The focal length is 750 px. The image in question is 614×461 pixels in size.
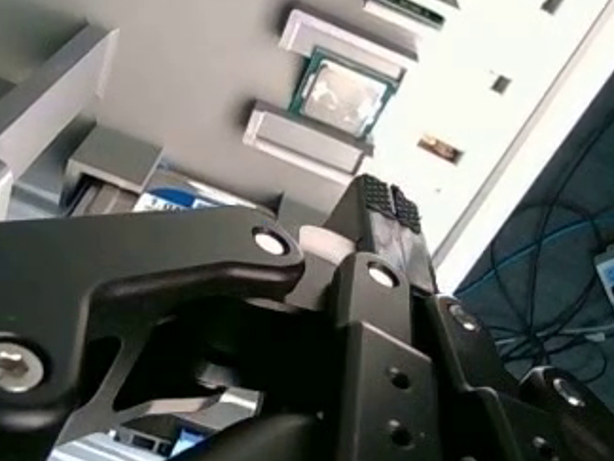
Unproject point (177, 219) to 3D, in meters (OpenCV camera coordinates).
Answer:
(-0.019, -0.002, 0.110)

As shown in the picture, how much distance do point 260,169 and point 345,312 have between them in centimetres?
25.3

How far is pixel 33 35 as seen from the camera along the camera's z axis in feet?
1.10

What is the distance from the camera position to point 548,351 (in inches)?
54.72

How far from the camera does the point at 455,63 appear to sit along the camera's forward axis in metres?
0.33

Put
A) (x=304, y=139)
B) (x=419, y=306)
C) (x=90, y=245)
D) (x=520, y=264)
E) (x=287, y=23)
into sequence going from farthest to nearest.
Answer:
(x=520, y=264), (x=304, y=139), (x=287, y=23), (x=419, y=306), (x=90, y=245)

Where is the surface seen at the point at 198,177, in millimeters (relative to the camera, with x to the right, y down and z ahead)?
(-52, -25, 362)

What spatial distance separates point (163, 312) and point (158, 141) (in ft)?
0.87

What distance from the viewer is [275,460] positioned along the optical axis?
81 millimetres

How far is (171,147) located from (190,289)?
0.26m

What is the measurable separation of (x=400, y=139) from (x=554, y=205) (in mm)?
974

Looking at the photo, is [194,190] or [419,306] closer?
[419,306]

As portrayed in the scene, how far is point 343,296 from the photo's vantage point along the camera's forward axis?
11.5cm

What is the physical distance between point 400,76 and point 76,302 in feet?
0.84

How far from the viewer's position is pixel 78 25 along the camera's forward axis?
332 mm

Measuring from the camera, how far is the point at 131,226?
103 millimetres

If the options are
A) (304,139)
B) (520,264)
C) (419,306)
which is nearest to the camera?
(419,306)

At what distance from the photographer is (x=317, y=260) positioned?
0.13m

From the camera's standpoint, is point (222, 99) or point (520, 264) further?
point (520, 264)

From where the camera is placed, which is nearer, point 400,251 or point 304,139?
point 400,251

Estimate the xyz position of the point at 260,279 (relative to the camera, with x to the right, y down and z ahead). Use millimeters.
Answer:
(-7, 7, 109)

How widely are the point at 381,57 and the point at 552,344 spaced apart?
1.19 m

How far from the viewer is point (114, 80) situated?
1.126 feet
